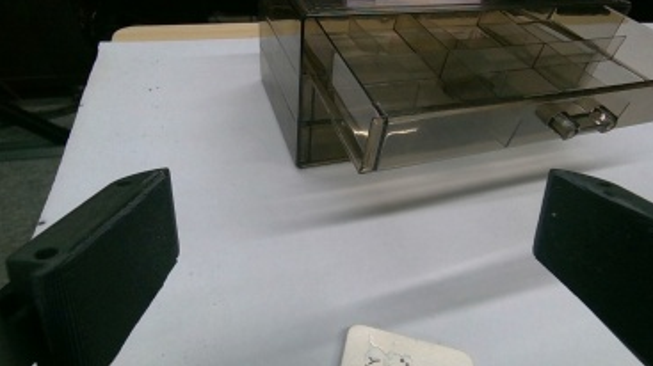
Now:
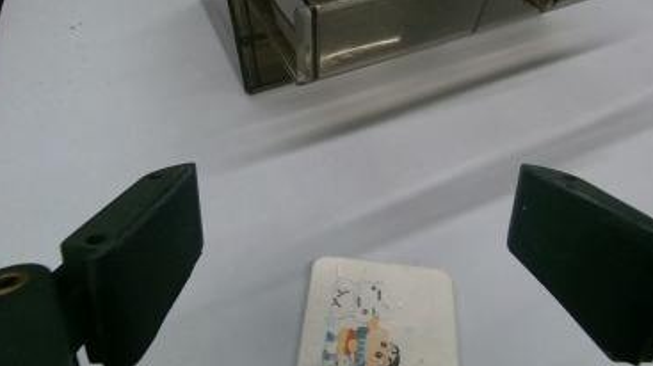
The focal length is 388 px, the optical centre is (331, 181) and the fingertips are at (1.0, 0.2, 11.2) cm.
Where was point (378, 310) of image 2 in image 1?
out of view
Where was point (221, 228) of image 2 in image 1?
[266, 286]
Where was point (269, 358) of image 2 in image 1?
out of view
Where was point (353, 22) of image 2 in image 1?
[412, 131]
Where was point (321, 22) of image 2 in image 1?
[389, 130]
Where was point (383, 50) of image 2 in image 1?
[431, 154]
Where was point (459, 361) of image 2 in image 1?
out of view
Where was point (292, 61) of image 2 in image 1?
[356, 153]
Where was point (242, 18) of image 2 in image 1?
[307, 107]
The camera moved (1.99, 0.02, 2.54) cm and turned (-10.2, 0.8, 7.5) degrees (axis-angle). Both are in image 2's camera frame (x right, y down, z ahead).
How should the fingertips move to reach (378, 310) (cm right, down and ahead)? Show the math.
In image 1: out of view, so can't triangulate
Depth ≈ 15.7 cm
Right of the camera = (x - centre x) × depth / focal length = (378 - 331) × 15.7 / 388 = 1.9 cm
Down from the camera = (y - centre y) × depth / focal length = (310 - 181) × 15.7 / 388 = 5.2 cm
Offset = (right, down, depth) - fingertips = (1.9, 5.2, 15.7) - (1.0, 0.2, 11.2) = (0.9, 5.0, 4.5) cm
Would closing now pinch that exact spot? no
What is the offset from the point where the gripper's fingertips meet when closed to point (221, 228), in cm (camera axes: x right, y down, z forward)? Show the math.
In image 1: (266, 286)
Lens distortion: small
Corrected for the turn = (266, 286) rotated by (10.2, -0.8, -7.5) degrees = (272, 222)
Disparity in x = 272 - 221 = 51 px
Pixels from centre = 272 - 331 = -59 px
Depth = (focal length × move right - pixels from centre × move ahead) / disparity = (388 × 1.99 - (-59) × 2.54) / 51 = (772.12 - (-149.86)) / 51 = 921.98 / 51 = 18.1 cm
Right of the camera = (x - centre x) × depth / focal length = (221 - 331) × 18.1 / 388 = -5.1 cm
Down from the camera = (y - centre y) × depth / focal length = (228 - 181) × 18.1 / 388 = 2.2 cm
Offset = (right, down, depth) - fingertips = (-5.1, 2.2, 18.1) - (1.0, 0.2, 11.2) = (-6.1, 2.0, 6.9) cm
Would closing now pinch that exact spot? no
